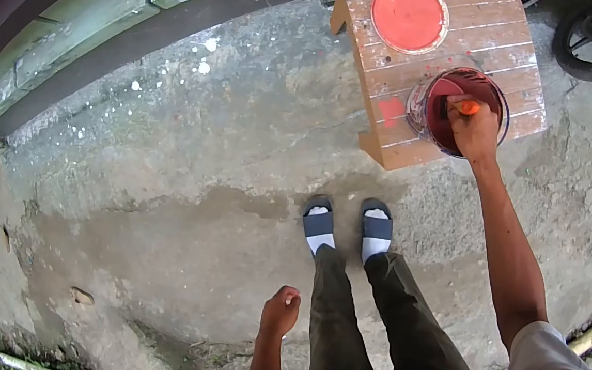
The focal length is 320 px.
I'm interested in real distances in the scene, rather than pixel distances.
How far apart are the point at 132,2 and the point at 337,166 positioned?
2.818 ft

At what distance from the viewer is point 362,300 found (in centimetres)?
120.7

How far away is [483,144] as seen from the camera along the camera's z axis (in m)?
0.43

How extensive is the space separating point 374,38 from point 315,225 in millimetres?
730

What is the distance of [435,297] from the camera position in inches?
46.81

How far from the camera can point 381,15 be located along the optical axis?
23.29 inches

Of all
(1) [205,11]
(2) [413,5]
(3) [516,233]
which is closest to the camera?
(3) [516,233]

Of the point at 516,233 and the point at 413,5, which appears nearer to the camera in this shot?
the point at 516,233

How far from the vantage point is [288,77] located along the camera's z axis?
1.08 meters

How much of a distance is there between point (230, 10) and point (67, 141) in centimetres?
104.5

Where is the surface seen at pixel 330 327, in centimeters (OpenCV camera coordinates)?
(7.8, 34.8, 71.5)

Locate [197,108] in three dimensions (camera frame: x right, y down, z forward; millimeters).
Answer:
(-383, -283, 1151)

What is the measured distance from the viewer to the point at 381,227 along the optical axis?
3.708ft

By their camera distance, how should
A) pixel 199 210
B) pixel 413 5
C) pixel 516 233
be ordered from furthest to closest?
pixel 199 210 → pixel 413 5 → pixel 516 233

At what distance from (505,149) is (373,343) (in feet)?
3.21

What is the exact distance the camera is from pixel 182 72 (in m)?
1.12

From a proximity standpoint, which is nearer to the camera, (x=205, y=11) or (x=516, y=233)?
(x=516, y=233)

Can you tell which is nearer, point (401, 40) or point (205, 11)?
point (401, 40)

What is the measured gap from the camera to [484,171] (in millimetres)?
417

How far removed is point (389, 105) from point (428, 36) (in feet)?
0.59

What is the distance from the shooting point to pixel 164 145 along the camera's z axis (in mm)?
1213

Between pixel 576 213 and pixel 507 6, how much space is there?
3.613ft

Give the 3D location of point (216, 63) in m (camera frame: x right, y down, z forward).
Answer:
(-0.303, -0.444, 1.102)
